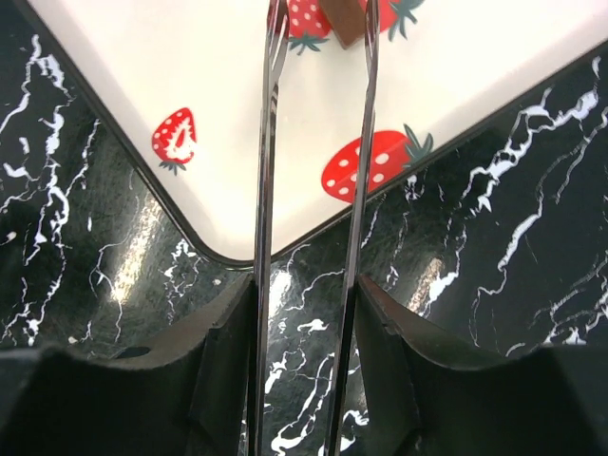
Looking at this photo, what's the depth of point (x=466, y=113), in centimetres? Return JSON.
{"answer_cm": 25.1}
Can you measure point (x=418, y=41) to point (x=449, y=275), in centimetres? Return JSON.
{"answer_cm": 16.8}
What's the distance to point (x=363, y=132) from the camera position, in centimetres? Return JSON.
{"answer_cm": 25.7}
Is point (x=461, y=142) located more distant from the camera compared to point (x=329, y=364)? Return JSON.
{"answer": false}
From where this photo was taken, how far away is point (x=70, y=17), in centimetres? Return JSON.
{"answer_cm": 23.8}
